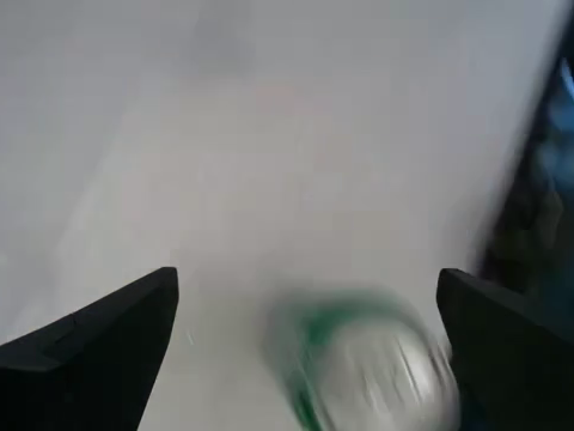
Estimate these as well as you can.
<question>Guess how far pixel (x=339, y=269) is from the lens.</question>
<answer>11.0 inches</answer>
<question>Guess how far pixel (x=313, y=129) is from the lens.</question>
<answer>11.4 inches</answer>
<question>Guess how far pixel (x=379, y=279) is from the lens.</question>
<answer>11.2 inches</answer>
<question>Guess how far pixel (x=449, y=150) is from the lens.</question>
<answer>12.3 inches</answer>
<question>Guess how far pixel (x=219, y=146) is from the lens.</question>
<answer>10.8 inches</answer>
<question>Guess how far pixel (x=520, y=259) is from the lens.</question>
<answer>10.5 inches</answer>
